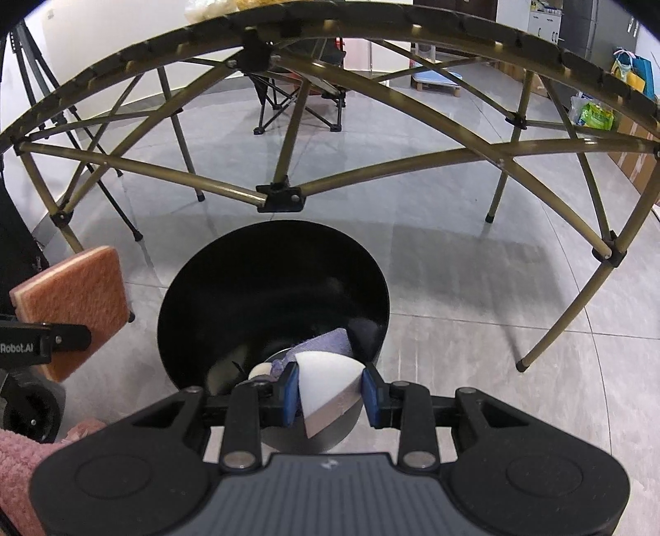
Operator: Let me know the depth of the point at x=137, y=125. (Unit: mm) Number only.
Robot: 1415
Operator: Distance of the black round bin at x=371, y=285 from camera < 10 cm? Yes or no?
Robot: no
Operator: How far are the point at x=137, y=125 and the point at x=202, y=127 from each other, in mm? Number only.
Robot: 704
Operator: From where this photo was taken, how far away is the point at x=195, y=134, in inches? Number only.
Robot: 45.5
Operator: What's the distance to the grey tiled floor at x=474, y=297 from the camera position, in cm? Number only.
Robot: 59.5
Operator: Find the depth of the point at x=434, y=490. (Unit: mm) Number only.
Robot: 46
